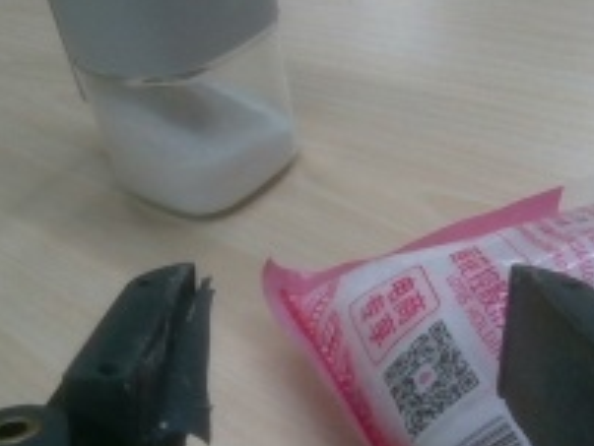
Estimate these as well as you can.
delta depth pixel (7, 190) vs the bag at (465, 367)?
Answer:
approximately 18.0 centimeters
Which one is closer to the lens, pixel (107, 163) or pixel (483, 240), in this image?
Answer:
pixel (483, 240)
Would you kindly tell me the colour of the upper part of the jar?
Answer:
The upper part of the jar is grey.
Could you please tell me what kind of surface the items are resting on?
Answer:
The items are resting on a light surface with a wood-grain look.
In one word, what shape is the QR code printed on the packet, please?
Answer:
Square
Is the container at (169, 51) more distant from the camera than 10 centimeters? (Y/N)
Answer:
Y
